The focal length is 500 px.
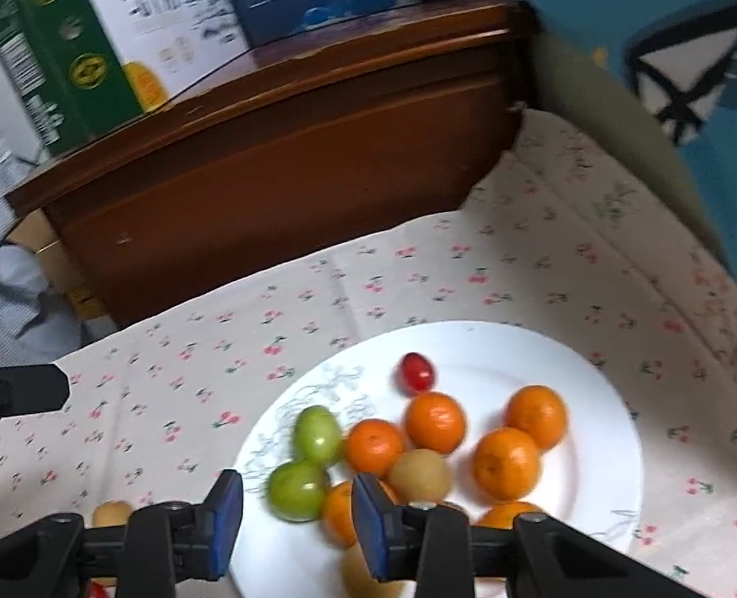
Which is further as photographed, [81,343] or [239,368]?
[81,343]

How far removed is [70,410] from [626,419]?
40.0 cm

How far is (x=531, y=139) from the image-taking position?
0.37 metres

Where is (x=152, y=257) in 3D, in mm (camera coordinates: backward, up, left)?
(-455, 43, 203)

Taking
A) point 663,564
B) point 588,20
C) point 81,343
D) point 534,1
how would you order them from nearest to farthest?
point 663,564, point 588,20, point 534,1, point 81,343

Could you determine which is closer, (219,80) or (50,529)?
(50,529)

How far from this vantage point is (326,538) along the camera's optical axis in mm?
219

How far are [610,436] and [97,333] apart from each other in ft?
2.23

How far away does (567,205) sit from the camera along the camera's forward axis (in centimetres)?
32.0

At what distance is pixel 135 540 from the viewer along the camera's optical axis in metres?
0.07

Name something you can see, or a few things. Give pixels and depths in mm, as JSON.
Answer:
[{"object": "red cherry tomato", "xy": [417, 372], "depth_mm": 273}, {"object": "tan fruit", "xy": [112, 510], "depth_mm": 243}, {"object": "white plate", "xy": [558, 353], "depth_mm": 263}]

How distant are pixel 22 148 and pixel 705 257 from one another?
0.96 m

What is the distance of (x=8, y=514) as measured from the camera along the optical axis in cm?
28.3

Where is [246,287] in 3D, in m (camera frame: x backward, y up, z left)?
(-0.423, 0.011, 0.102)

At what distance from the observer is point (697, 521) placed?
173 millimetres

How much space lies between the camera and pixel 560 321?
0.988 feet

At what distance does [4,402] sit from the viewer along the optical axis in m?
0.15

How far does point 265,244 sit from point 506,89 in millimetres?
252
